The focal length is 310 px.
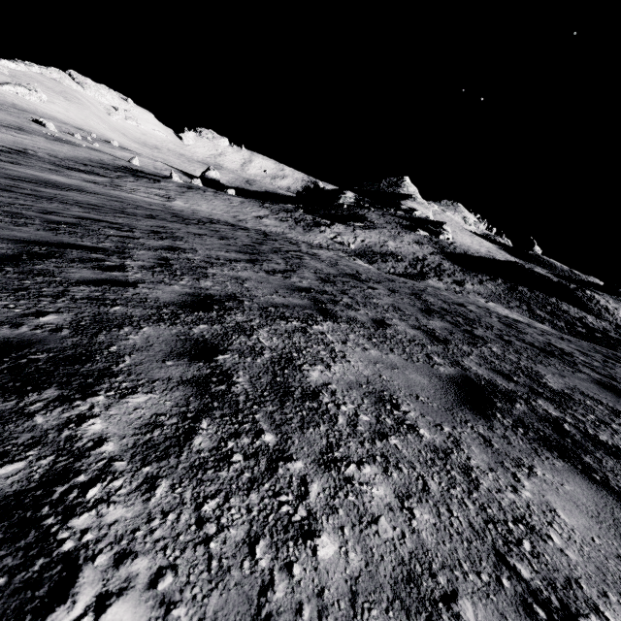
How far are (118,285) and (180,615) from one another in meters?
3.41

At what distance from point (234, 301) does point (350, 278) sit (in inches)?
298

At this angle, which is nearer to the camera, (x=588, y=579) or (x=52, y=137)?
(x=588, y=579)

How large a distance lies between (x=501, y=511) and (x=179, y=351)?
6.62 ft

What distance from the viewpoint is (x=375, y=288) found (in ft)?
34.7

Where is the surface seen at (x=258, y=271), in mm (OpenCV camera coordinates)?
(-1237, -936, 7398)

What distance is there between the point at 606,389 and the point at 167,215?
16.3m

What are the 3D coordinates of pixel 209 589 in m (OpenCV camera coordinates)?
(-0.26, 0.72, 0.80)

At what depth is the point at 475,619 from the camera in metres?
0.95

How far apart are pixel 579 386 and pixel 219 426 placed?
593cm

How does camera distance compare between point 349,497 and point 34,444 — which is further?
point 349,497

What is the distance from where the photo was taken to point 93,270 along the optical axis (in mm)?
3904

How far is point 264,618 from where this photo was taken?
2.56 feet

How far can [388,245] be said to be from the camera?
113 ft

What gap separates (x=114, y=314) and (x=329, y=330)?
2.37 meters

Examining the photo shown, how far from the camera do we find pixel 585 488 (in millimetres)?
2012

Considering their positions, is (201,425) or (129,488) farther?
(201,425)

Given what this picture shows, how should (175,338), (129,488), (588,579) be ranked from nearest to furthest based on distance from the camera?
(129,488), (588,579), (175,338)

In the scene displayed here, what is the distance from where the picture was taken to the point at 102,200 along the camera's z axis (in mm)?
13438

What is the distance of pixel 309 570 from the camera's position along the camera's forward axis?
934 millimetres

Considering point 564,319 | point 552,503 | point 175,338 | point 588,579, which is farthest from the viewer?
point 564,319

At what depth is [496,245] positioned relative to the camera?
68.6 meters

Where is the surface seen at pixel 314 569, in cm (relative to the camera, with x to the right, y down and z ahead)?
(1, 79, 94)
